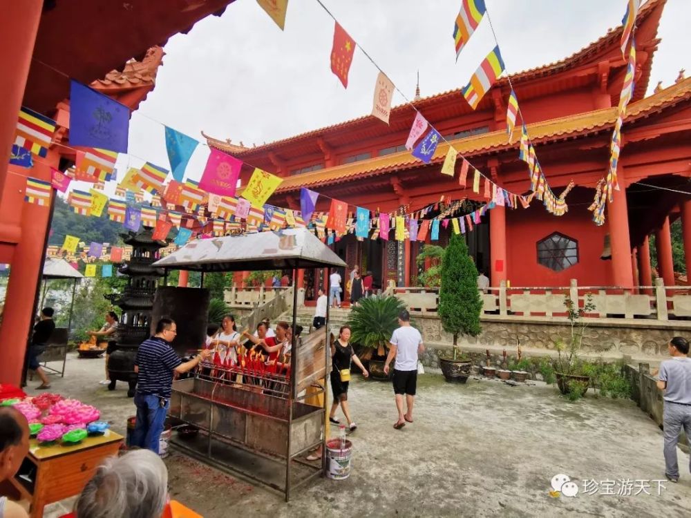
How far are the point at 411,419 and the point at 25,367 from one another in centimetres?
769

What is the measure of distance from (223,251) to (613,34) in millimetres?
14031

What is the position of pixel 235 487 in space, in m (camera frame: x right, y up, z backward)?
(-1.22, -2.53, -3.89)

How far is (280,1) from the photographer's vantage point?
3.33 metres

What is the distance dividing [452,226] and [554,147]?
4.82 m

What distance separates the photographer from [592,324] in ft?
31.0

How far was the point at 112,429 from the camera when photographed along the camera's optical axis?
552cm

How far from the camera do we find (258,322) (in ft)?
45.0

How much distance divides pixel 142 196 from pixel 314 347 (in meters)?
7.70

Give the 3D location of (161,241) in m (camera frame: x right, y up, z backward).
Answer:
(-4.94, 0.47, -9.45)

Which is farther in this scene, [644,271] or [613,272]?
[644,271]

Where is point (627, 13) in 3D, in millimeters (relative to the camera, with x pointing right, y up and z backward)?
(3547, 3087, -4422)

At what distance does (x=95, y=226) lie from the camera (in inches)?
1624

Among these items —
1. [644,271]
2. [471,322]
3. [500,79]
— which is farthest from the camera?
[644,271]

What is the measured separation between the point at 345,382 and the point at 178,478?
2.57m

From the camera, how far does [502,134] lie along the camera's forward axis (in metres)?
12.9

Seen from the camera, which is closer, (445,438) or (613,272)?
(445,438)

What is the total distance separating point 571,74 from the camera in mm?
12570

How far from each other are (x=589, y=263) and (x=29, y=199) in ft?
49.6

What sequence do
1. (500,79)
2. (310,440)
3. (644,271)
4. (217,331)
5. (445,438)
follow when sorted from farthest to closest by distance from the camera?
1. (644,271)
2. (500,79)
3. (217,331)
4. (445,438)
5. (310,440)

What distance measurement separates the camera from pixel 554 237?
12.8 meters

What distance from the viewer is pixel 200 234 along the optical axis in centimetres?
1546

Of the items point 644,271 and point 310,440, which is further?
point 644,271
